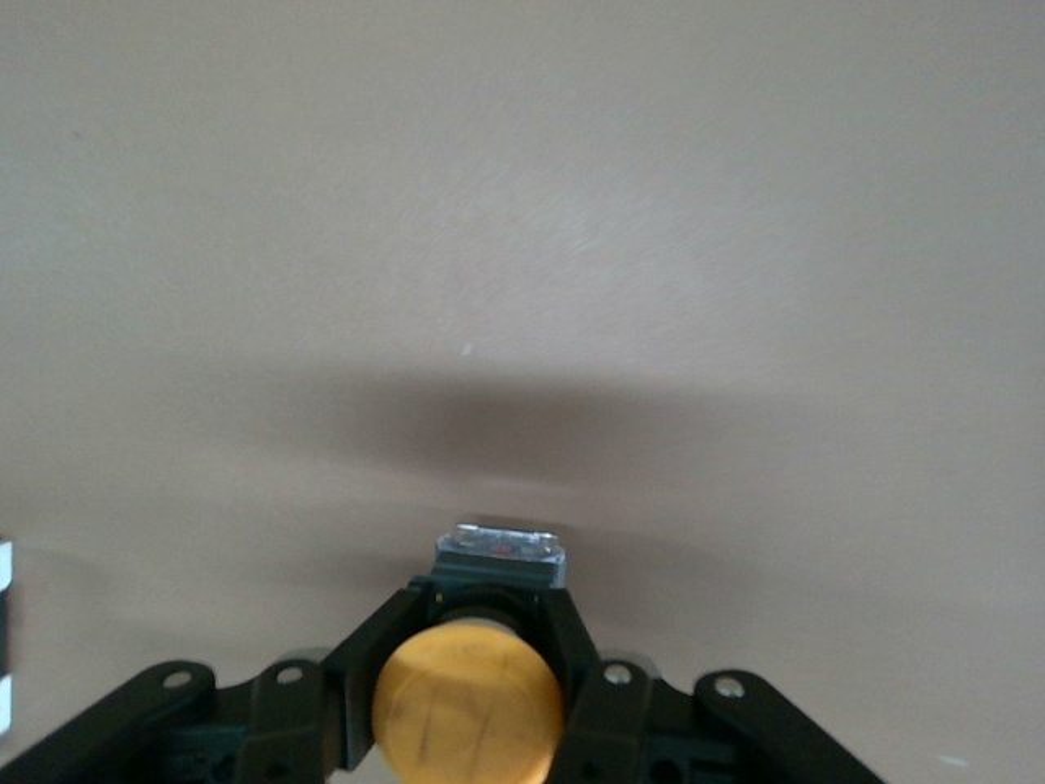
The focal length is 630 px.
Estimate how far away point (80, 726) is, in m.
0.093
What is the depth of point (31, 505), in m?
0.226
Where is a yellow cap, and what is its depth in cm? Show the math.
Position in the image: (466, 698)
Edges: (374, 703), (562, 703)
Size in pixels = 562 - 374 = 188 px
Actual size: about 3.2 cm
Distance from the camera = focal length * actual size / size in pixels = 630 * 3.2 / 188 = 10.7 cm
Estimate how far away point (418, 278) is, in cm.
21.5
